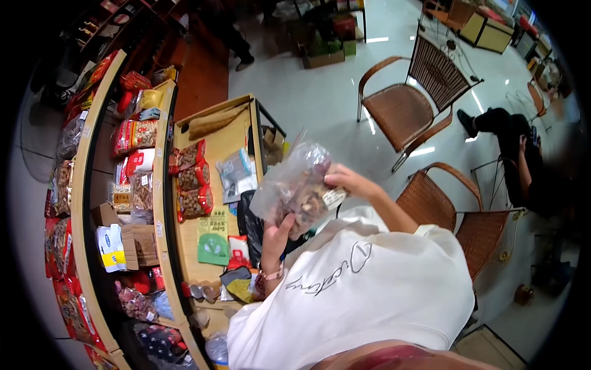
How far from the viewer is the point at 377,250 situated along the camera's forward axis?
0.259 metres

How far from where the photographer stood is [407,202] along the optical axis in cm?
92.3

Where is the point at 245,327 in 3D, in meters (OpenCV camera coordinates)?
(-0.101, 0.261, 0.264)

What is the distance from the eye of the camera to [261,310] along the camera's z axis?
0.981ft

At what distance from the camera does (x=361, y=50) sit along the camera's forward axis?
5.439 ft

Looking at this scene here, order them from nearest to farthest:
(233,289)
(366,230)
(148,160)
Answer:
(366,230) < (148,160) < (233,289)

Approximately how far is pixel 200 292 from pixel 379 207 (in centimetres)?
99.1

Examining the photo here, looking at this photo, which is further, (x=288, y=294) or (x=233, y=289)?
(x=233, y=289)

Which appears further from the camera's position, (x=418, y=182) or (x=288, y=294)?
(x=418, y=182)

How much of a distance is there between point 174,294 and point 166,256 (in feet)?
0.533

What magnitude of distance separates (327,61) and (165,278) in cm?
205.2

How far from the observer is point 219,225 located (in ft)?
3.146

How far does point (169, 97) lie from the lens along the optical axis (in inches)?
27.96

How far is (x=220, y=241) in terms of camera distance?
0.940 m

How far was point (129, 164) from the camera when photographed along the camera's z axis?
23.00 inches

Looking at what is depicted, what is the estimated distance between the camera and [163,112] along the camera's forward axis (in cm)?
67.1

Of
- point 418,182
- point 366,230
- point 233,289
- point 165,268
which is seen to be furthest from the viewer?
point 418,182

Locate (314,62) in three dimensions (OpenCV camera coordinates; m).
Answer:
(0.144, -1.235, 1.599)

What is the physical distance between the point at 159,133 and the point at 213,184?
17.88 inches

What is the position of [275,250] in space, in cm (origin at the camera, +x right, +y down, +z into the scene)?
(-4.8, 12.4, 34.6)

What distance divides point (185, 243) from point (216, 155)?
1.928 feet

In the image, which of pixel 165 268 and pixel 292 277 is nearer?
pixel 292 277

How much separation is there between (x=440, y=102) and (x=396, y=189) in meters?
0.738
